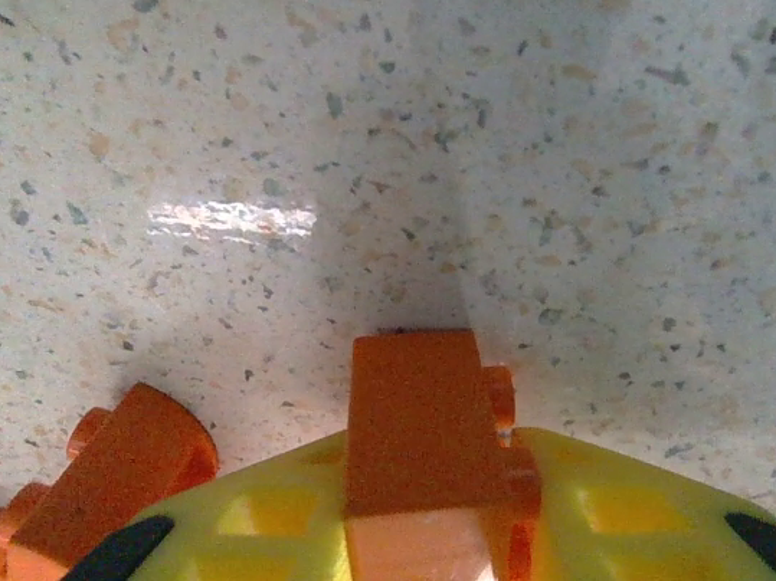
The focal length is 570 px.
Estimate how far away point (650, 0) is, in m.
0.064
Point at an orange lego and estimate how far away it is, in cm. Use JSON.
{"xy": [442, 501], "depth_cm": 6.6}
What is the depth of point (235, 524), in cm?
6.8
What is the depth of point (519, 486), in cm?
7.3
